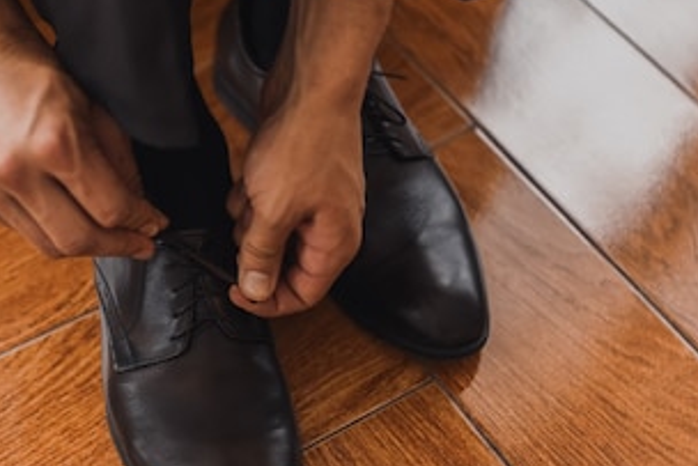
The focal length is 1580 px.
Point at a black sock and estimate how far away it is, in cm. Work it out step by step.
Pixel: (189, 180)
Edges: (171, 150), (214, 228)
Apparent size = sqrt((214 - 171)^2 + (228 - 150)^2) = 89 px
Physical size: about 5.5 cm
Depth = focal length * physical size / apparent size = 1580 * 5.5 / 89 = 97.6 cm
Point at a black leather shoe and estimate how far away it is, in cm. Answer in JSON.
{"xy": [398, 221], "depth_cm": 111.2}
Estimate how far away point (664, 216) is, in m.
1.178
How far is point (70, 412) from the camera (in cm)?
109.9
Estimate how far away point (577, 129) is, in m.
1.226
